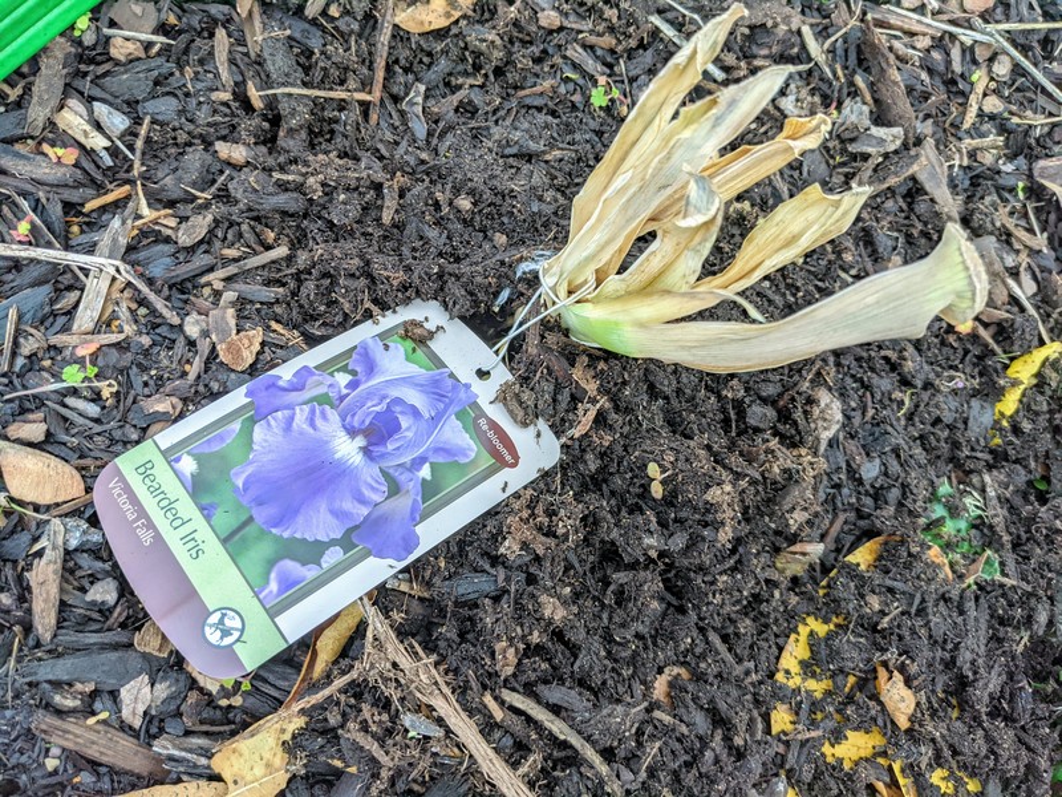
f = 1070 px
Width of the plant tag greater than 14 centimetres?
[a] No
[b] Yes
a

How wide do my fingers need to spread to hold the green sprout located at x=959, y=530? A rough figure will do.
2 centimetres

What gripper opening do I need for the wood chip located at x=100, y=744? A rough figure will do.
1 centimetre

